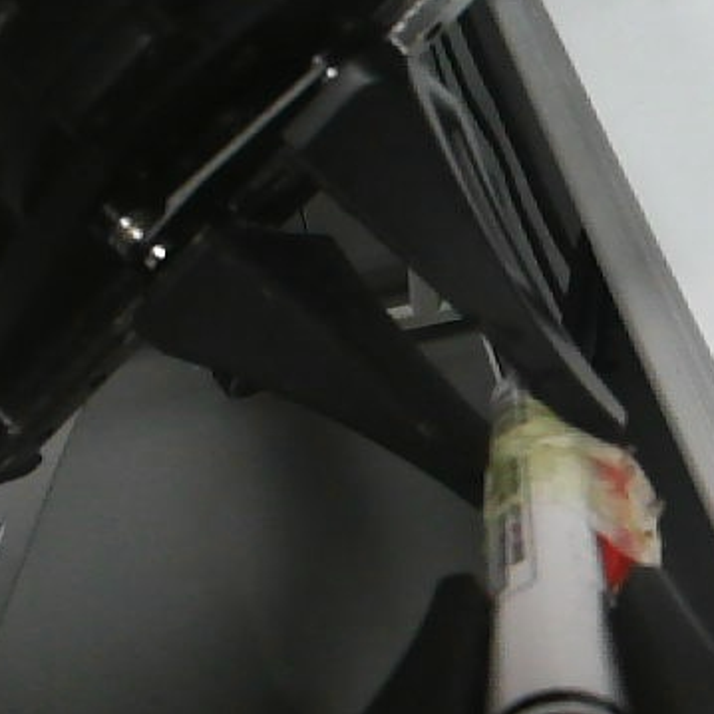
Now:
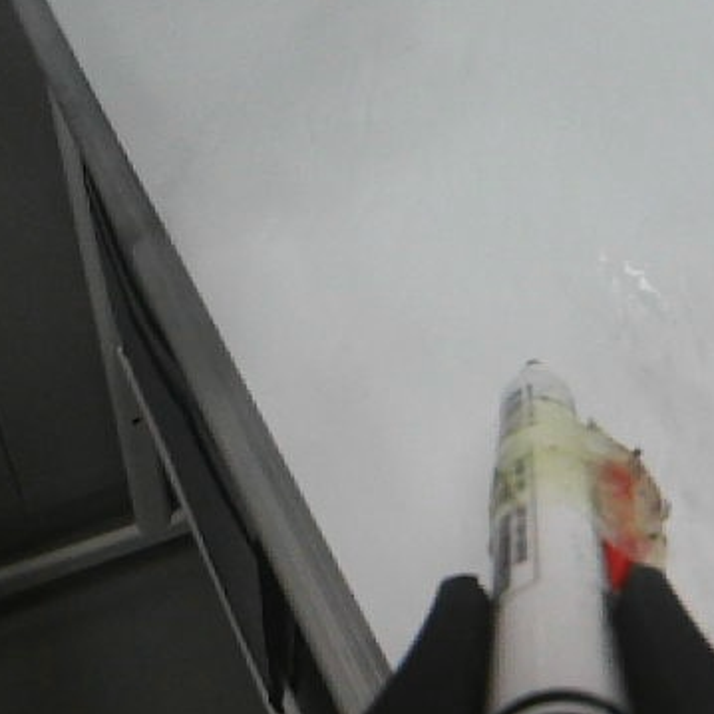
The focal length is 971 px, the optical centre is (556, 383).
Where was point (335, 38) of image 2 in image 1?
out of view
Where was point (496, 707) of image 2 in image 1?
on the gripper
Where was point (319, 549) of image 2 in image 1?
[703, 343]
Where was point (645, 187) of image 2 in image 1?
out of view
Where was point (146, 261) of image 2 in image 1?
[520, 10]
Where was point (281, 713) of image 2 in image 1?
hidden
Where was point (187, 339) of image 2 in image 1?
[563, 99]
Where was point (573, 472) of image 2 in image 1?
moved
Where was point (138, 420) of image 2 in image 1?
hidden
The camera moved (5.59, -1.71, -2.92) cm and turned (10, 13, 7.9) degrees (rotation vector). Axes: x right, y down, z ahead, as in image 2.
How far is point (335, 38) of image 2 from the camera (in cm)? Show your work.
Match in image 1: out of view, so can't triangulate
Estimated depth ≈ 38.3 cm
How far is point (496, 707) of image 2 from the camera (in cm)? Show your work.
Match in image 1: it moves with the camera, so can't triangulate
Estimated depth ≈ 8.8 cm
